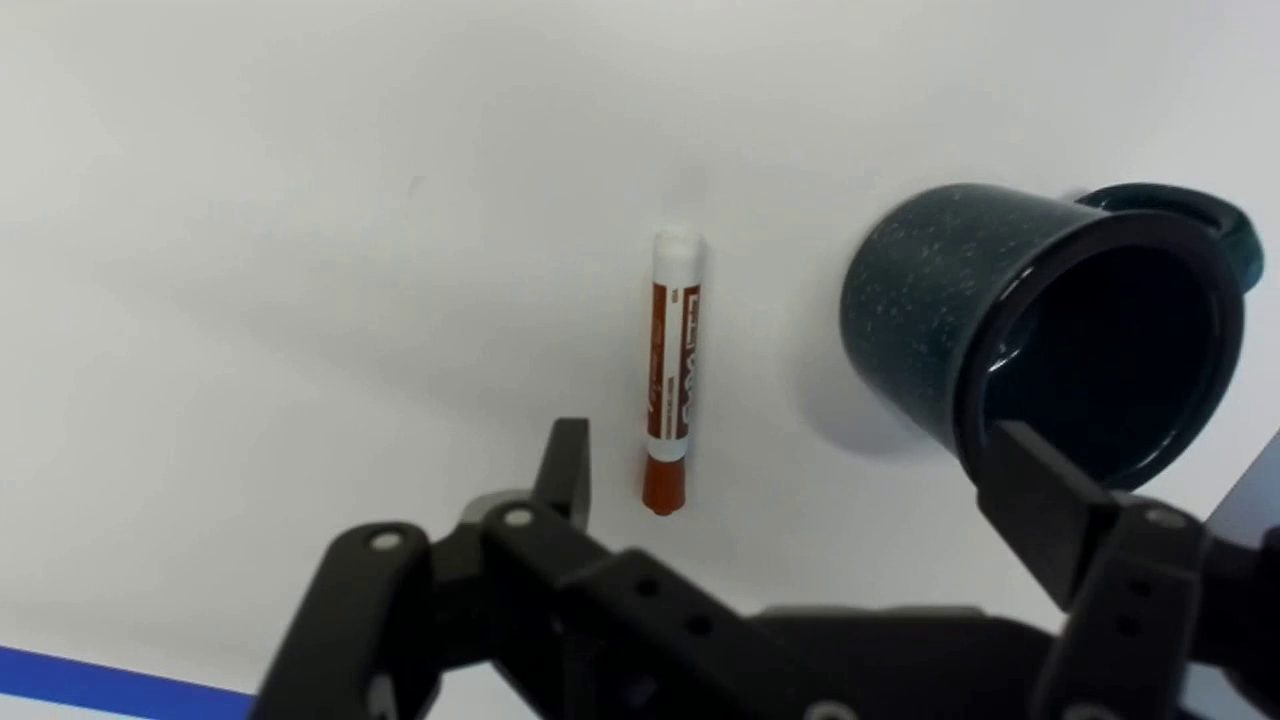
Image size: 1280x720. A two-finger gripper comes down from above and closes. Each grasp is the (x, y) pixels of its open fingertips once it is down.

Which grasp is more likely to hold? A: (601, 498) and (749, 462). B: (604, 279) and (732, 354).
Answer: B

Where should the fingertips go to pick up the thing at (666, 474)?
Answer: [[620, 384], [713, 380]]

